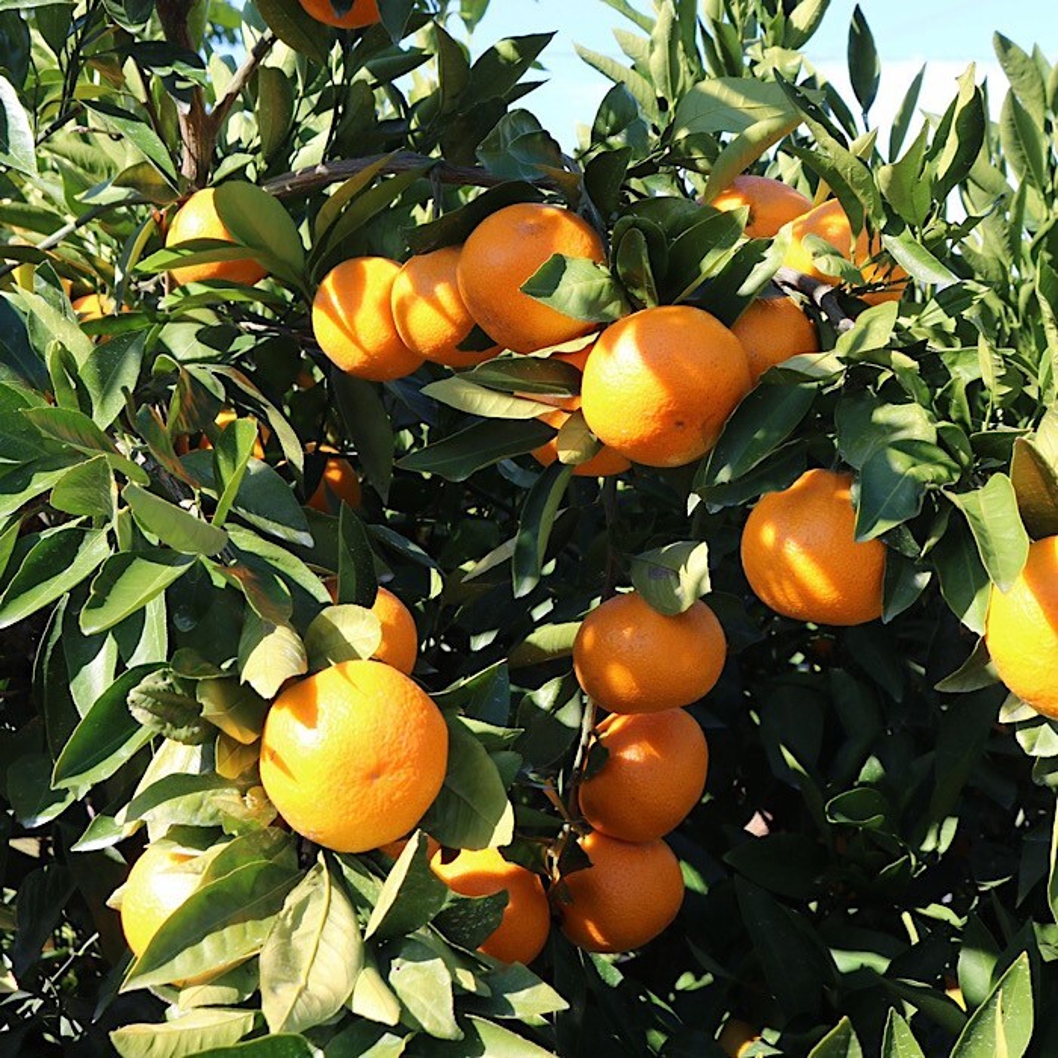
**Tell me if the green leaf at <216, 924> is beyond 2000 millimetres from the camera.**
No

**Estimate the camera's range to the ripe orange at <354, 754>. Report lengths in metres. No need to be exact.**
Roughly 0.76 metres

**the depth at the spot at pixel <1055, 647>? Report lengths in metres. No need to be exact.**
Roughly 0.78 metres

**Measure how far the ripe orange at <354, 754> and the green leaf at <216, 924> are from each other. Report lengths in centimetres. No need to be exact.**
Roughly 8 centimetres

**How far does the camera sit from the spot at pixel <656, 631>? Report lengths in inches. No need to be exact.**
Roughly 36 inches

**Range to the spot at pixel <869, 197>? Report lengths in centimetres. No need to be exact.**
Roughly 87 centimetres

